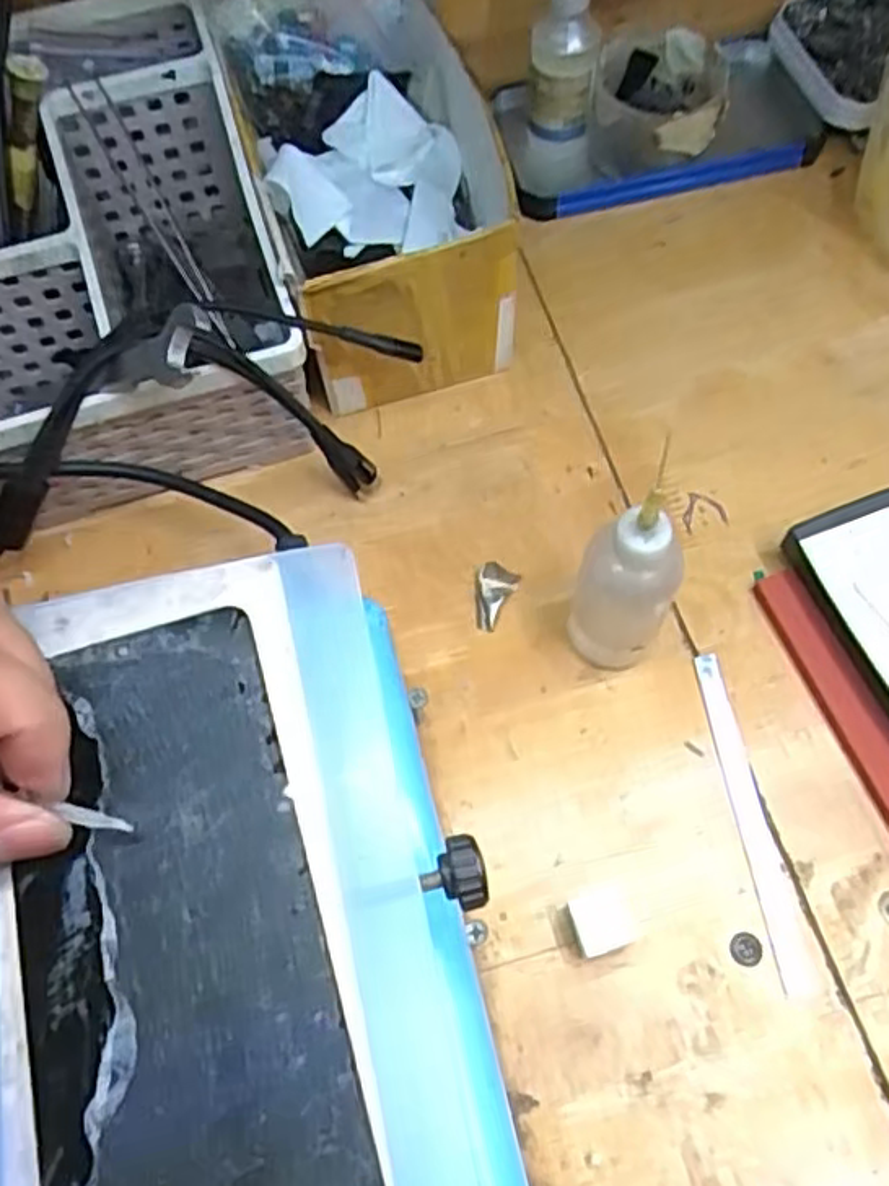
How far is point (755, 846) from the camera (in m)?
0.341
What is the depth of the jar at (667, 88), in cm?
48.2
